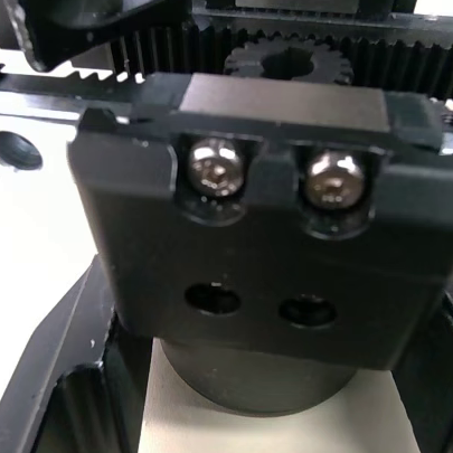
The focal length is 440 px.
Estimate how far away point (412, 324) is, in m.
0.05
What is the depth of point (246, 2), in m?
0.06
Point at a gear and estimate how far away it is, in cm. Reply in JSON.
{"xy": [280, 58], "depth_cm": 5.9}
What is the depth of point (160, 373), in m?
0.09
